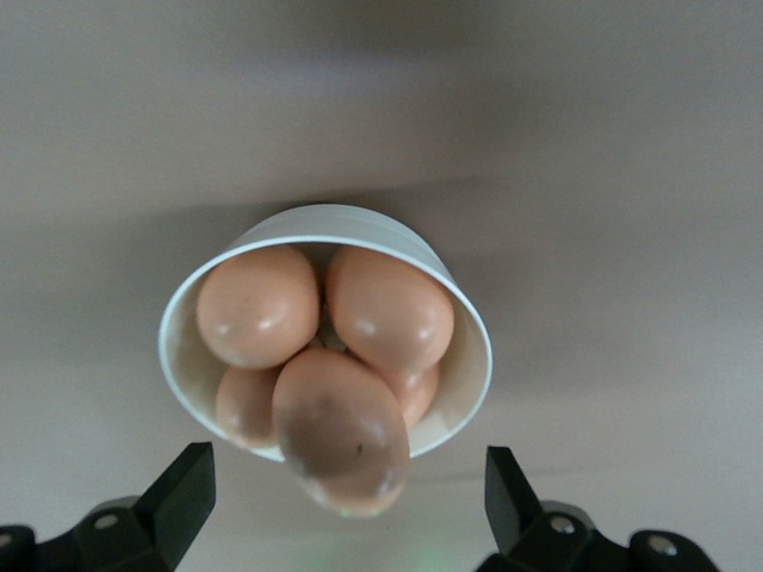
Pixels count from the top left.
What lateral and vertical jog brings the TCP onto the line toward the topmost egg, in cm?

left: 0.3cm, up: 1.8cm

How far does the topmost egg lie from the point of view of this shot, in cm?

roughly 14.3cm

